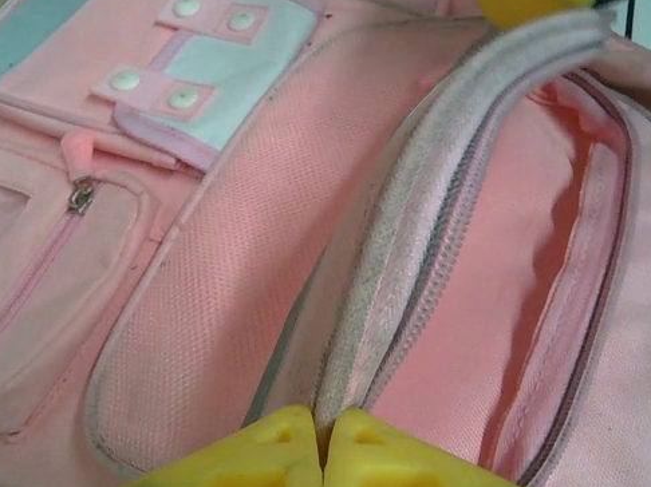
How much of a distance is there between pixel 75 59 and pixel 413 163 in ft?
0.73

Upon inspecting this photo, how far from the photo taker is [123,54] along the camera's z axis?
0.26 meters

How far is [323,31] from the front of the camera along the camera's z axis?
260mm

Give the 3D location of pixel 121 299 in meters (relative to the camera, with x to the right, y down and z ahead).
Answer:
(-0.077, 0.021, 0.195)

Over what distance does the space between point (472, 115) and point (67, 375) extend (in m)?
0.16

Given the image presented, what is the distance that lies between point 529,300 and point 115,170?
17.4cm

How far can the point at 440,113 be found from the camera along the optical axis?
0.12m

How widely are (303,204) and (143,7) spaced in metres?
0.17

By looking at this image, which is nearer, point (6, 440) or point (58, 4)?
point (6, 440)

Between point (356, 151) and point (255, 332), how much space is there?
8.3 centimetres

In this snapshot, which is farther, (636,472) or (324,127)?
(324,127)

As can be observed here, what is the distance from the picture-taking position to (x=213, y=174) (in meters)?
0.21

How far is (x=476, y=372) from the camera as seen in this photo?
0.16 metres

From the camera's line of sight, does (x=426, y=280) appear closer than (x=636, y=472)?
Yes

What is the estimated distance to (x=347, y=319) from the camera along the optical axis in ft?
0.33

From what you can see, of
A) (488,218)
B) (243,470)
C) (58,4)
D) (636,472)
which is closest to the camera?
(243,470)

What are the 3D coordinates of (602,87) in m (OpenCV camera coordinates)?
(0.113, -0.064, 0.220)

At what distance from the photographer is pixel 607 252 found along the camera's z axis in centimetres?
17.7

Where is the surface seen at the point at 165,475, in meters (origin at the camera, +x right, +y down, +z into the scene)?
(-0.021, 0.030, 0.068)

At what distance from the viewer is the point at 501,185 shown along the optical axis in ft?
0.66

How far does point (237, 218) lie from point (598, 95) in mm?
152

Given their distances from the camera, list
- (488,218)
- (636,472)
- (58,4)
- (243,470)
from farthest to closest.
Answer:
(58,4) > (488,218) > (636,472) > (243,470)

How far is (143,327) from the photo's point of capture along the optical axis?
0.18 m
